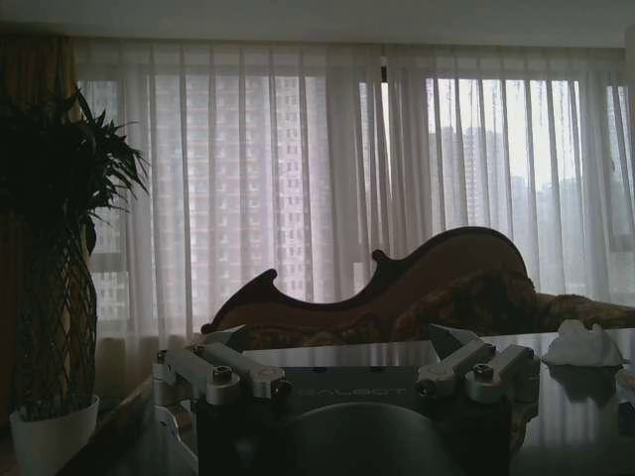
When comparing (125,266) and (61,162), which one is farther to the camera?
(125,266)

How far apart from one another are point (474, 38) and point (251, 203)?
1750 millimetres

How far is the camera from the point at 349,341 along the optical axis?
66.75 inches

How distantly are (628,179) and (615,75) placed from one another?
76.4 cm

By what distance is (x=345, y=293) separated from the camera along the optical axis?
2.54m

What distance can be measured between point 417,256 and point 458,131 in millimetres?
1172

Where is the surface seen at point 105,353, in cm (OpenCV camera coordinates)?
(-130.9, 69.3, 240.1)

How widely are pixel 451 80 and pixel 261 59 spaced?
4.297 feet

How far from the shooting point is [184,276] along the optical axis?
2444mm

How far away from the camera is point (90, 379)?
5.859 ft

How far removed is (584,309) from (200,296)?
6.629ft

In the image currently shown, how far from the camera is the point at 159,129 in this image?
8.049 feet

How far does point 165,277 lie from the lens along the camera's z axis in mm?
2433

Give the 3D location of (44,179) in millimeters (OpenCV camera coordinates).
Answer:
(-1143, -259, 1623)

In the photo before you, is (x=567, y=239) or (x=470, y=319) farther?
(x=567, y=239)

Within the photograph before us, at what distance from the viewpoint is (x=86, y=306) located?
5.698 ft

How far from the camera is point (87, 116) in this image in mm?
1787

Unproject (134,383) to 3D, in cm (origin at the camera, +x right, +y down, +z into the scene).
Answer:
(-109.8, 85.1, 233.1)

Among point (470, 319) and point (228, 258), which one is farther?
point (228, 258)

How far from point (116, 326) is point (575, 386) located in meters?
2.51

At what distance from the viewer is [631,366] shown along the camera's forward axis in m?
0.55
